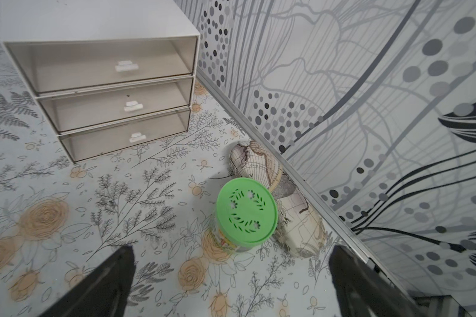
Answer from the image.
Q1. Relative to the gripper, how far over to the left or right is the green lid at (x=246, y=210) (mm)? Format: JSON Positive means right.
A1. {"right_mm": 13}

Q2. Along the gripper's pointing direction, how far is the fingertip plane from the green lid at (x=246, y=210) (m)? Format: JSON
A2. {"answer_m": 0.101}

